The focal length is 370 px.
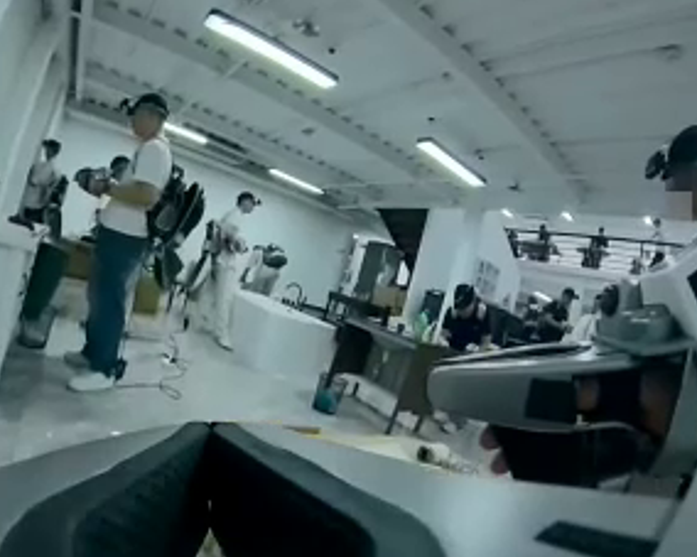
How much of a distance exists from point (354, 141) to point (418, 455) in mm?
3597

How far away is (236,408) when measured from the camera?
227.3cm

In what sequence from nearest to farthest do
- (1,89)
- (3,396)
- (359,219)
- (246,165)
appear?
1. (3,396)
2. (1,89)
3. (246,165)
4. (359,219)

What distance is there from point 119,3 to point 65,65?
1.15 meters

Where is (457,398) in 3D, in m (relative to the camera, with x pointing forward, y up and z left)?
(0.197, -0.061, -0.057)

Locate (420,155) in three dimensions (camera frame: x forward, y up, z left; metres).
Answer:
(4.691, 1.501, -0.956)

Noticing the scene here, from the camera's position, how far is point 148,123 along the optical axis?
5.446 feet

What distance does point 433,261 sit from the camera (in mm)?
5144

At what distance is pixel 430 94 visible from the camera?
3261 millimetres

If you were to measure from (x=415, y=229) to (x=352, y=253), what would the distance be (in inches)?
37.11

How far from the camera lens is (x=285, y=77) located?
3.35m

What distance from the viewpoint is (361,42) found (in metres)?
2.67

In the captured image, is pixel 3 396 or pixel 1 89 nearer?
pixel 3 396

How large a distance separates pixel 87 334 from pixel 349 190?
3.73 meters

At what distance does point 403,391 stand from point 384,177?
2.95 m

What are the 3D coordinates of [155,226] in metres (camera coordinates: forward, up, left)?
(1.687, 0.258, 0.966)

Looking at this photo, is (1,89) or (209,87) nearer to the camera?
(1,89)

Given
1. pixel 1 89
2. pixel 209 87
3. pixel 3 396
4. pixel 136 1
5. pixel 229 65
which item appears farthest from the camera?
pixel 209 87

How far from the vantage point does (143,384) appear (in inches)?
78.12

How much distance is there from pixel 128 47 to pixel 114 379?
10.682ft

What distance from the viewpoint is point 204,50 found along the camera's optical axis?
288.8 cm

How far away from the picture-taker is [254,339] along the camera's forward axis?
3286 mm

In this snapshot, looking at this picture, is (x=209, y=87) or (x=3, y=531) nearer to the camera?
(x=3, y=531)
